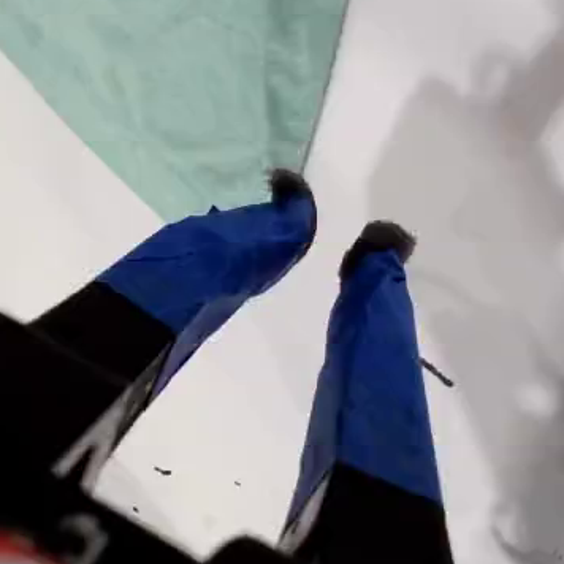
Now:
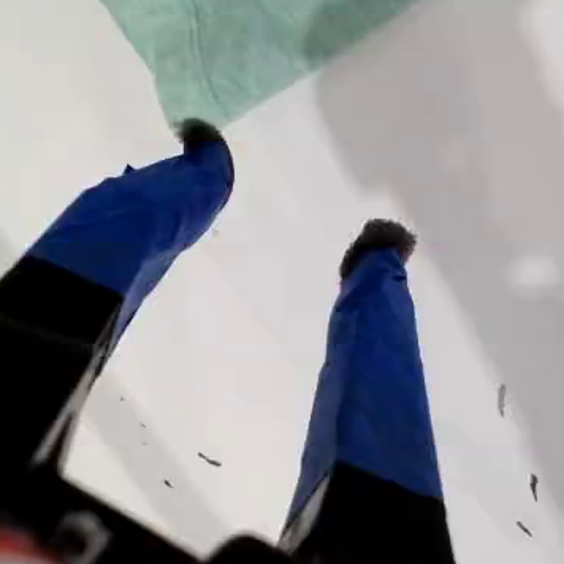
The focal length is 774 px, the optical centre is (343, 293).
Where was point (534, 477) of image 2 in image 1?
hidden
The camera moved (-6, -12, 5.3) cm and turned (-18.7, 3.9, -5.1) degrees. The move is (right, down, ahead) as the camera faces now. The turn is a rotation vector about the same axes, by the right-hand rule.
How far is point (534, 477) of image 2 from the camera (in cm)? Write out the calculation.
In image 1: hidden, so can't triangulate
Estimated depth ≈ 23.6 cm
